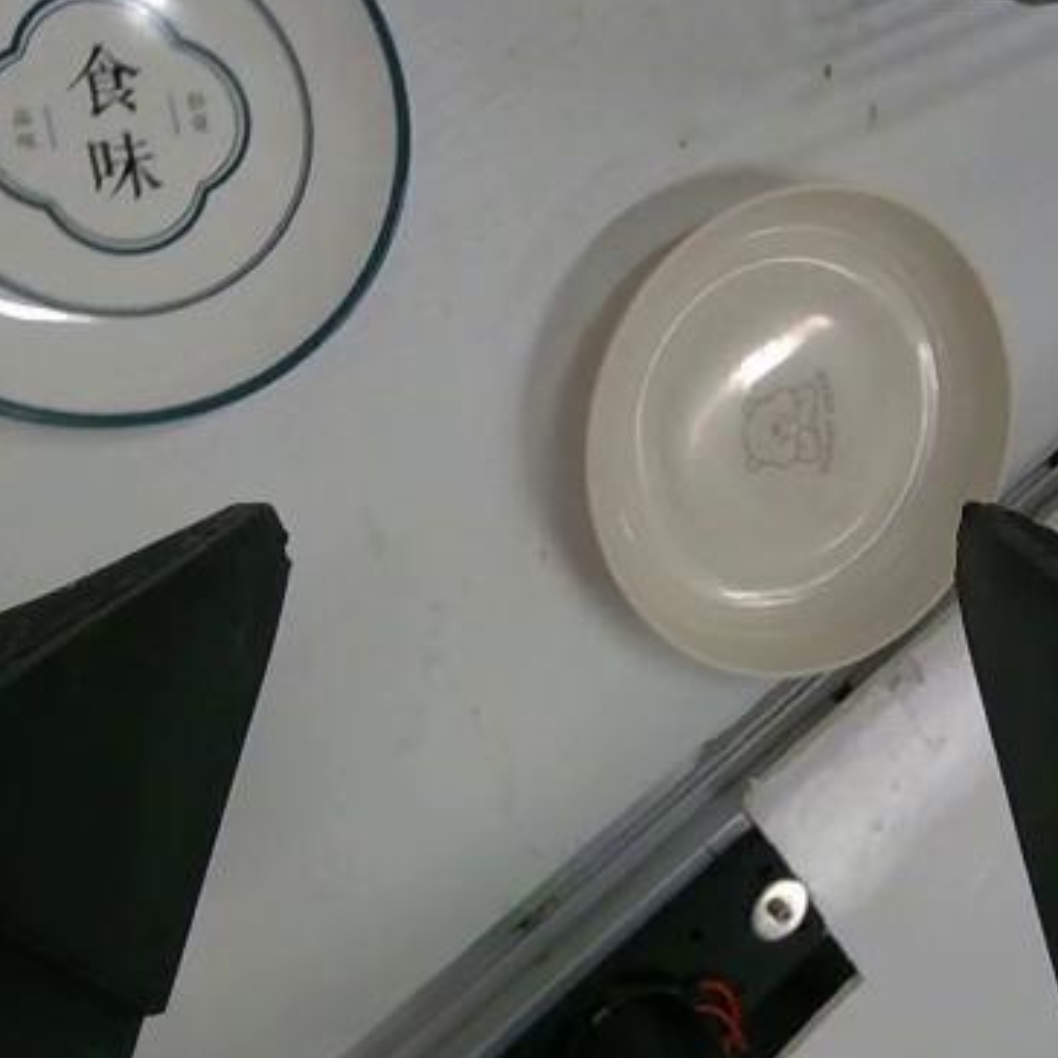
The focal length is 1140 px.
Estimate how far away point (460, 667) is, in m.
0.426
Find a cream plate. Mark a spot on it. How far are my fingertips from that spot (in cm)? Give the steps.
Where the fingertips would meet: at (611, 530), depth ≈ 14.9 cm
Cream plate: at (800, 417), depth ≈ 47.3 cm
Forward = object depth - fingertip depth = 47.3 - 14.9 = 32.4 cm
Right of the fingertips ≈ 6.6 cm
Down from the fingertips ≈ -1.2 cm
Distance = √(forward² + right² + down²) = √(32.4² + 6.6² + (-1.2)²) = 33.1 cm
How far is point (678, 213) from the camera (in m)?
0.434
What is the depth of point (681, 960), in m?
0.494
